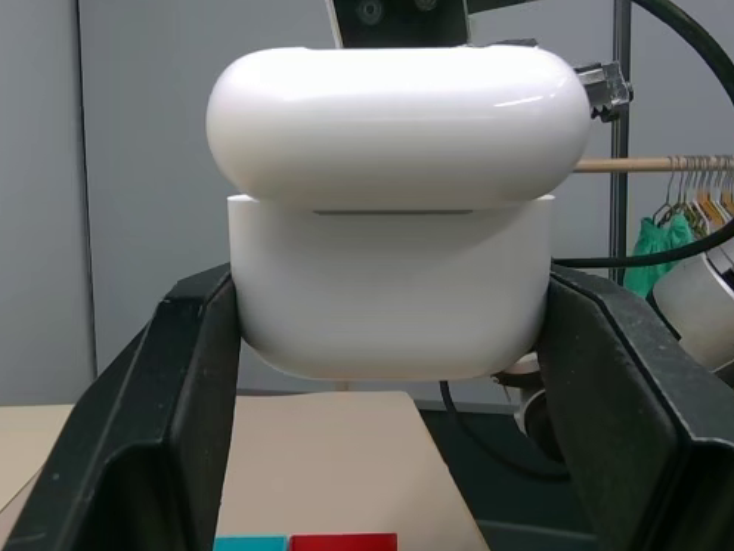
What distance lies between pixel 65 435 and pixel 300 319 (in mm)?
38

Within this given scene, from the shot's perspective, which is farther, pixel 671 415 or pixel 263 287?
pixel 263 287

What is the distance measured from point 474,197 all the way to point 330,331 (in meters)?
0.03

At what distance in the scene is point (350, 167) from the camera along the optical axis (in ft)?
0.24

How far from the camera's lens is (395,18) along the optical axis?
0.605ft

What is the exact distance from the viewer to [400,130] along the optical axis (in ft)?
0.23

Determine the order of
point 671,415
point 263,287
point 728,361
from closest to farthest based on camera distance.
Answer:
point 671,415 → point 263,287 → point 728,361

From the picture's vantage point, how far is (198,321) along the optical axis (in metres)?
0.08

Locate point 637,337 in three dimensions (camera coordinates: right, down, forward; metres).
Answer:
(0.033, 0.007, 0.073)

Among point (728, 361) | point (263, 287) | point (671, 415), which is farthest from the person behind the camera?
point (728, 361)

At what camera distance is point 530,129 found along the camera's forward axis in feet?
0.23

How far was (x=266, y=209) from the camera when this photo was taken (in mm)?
86

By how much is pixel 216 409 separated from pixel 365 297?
2.7cm

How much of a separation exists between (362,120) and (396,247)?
0.073 ft

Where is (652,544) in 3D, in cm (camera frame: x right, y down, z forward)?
(3.2, 3.0, 6.8)

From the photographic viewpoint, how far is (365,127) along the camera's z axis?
7.1 cm

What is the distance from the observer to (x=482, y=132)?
0.07 m

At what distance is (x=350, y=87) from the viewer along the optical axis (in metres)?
0.07

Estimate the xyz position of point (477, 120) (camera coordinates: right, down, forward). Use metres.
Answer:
(0.013, -0.019, 0.071)

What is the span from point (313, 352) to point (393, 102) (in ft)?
0.14

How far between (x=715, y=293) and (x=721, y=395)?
0.27m

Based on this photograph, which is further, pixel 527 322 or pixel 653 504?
pixel 527 322

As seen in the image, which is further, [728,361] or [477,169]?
[728,361]
